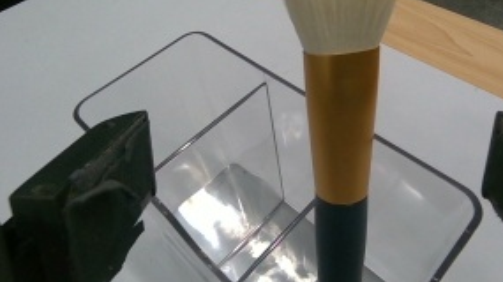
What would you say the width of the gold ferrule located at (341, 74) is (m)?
~0.018 m

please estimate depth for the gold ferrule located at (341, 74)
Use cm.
~10.0 cm

